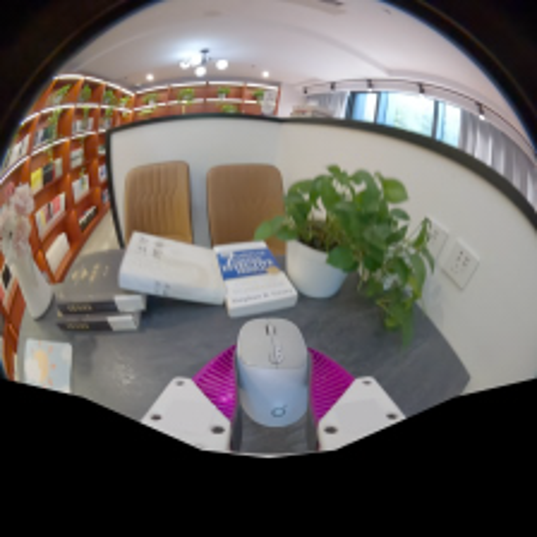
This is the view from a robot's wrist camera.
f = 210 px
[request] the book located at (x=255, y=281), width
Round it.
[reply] ~12 cm
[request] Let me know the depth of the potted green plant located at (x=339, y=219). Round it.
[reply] ~29 cm
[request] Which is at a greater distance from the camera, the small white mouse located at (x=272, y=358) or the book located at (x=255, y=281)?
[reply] the book
